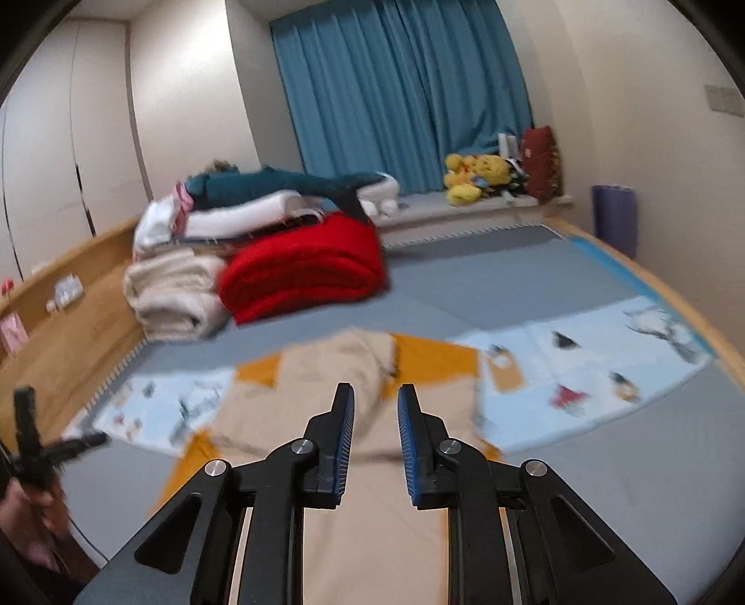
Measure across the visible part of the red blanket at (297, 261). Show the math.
Real span ≈ 26.3 cm
Endpoints: (290, 231), (307, 306)
Span in pixels = √((307 - 290)² + (306 - 231)²) = 77 px
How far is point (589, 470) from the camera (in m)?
0.295
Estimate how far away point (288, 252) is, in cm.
84.5
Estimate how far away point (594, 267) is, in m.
0.779
